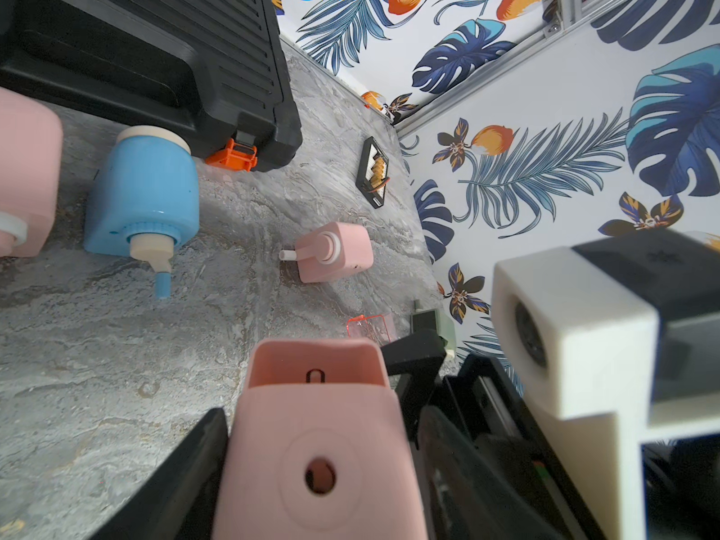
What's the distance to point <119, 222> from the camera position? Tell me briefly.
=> Roughly 6.7 inches from the viewpoint.
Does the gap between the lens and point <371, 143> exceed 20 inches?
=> Yes
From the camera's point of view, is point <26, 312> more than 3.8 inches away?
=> Yes
